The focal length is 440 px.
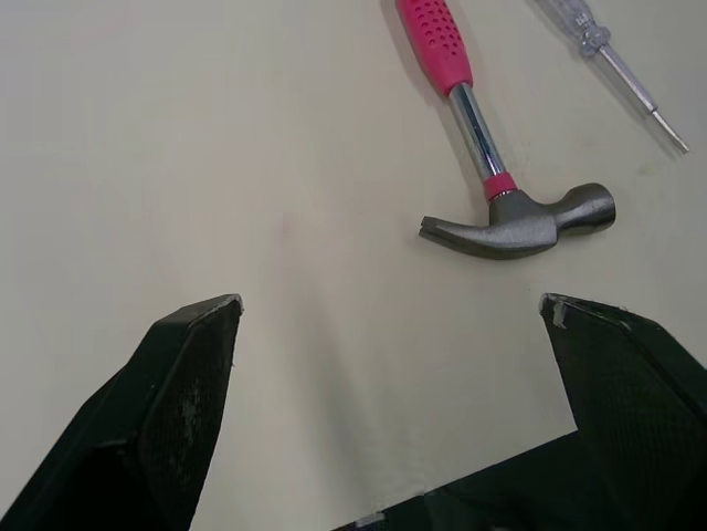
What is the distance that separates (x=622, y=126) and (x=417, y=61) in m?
0.098

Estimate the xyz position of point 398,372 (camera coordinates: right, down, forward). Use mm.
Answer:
(17, 42, 177)

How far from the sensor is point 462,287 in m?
0.182

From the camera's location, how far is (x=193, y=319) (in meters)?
0.078

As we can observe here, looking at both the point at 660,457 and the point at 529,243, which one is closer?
the point at 660,457

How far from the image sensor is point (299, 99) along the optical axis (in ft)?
0.675

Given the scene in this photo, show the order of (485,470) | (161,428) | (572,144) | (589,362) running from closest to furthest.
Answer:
(161,428)
(589,362)
(485,470)
(572,144)

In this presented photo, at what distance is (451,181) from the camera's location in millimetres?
194

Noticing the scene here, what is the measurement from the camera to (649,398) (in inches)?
2.61

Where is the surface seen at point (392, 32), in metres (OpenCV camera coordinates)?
(0.017, -0.116, 0.211)

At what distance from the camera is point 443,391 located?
17.5 centimetres

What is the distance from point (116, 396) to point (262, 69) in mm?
189

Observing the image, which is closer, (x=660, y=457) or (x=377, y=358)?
(x=660, y=457)

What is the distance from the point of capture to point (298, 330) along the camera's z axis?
0.183m

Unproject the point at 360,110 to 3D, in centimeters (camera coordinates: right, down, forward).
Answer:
(0.2, -7.4, 20.3)

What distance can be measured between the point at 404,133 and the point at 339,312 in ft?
0.285

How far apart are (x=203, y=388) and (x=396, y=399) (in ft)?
0.367

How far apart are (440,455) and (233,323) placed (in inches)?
4.38

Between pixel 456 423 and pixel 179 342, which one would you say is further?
pixel 456 423

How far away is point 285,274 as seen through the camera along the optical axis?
0.618 feet

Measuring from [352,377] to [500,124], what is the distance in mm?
130

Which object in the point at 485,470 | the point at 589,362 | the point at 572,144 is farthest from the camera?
the point at 572,144

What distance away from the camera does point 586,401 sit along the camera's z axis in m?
0.084
